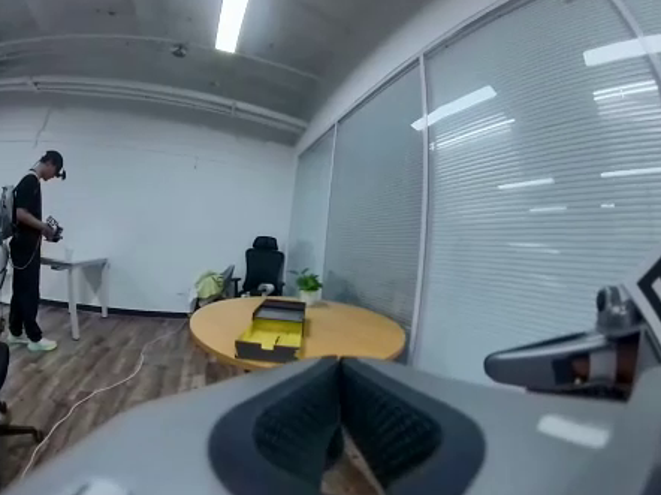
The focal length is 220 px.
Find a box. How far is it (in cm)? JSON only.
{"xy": [269, 329], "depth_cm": 83.4}
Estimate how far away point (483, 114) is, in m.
0.84
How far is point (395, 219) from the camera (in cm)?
132.2
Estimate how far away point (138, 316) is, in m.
2.29
